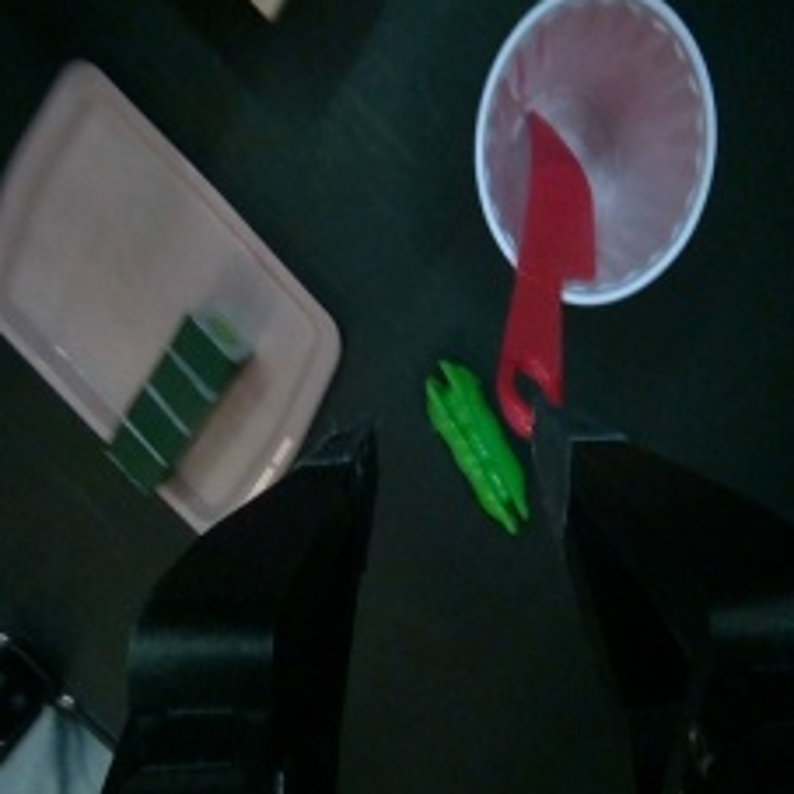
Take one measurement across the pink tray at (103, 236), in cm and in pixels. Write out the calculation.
Real size ≈ 16.1 cm
Edges: (56, 386), (232, 215)
Size in pixels = √((232 - 56)² + (386 - 215)²) = 245 px
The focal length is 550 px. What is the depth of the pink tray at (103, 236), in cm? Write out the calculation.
Distance = focal length × real size / size in pixels = 550 × 16.1 / 245 = 36.1 cm
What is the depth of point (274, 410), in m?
0.38
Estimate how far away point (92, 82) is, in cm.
35.6
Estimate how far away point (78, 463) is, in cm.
39.5
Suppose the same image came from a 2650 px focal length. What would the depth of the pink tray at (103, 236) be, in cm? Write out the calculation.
Distance = focal length × real size / size in pixels = 2650 × 16.1 / 245 = 174.1 cm
